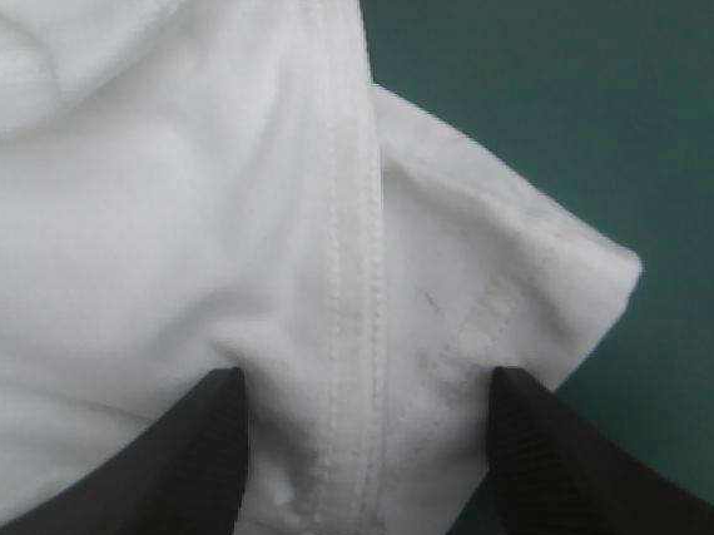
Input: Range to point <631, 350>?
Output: 0.135 m
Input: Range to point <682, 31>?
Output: 0.133 m
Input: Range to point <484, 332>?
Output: 0.125 m
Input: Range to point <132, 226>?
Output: 0.123 m
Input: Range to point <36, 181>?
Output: 0.125 m
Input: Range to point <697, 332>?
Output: 0.134 m
